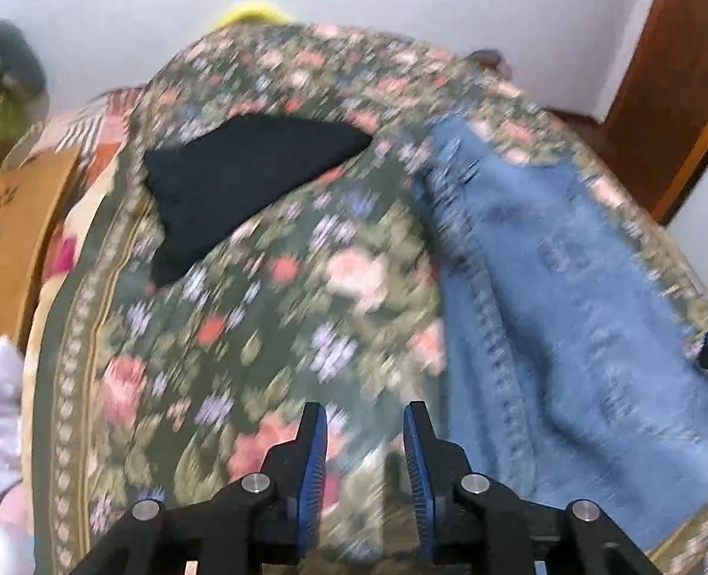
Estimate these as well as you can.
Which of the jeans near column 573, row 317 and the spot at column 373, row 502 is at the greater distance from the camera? the jeans near column 573, row 317
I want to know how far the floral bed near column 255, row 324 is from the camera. 8 inches
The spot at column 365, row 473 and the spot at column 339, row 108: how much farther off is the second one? 13 inches
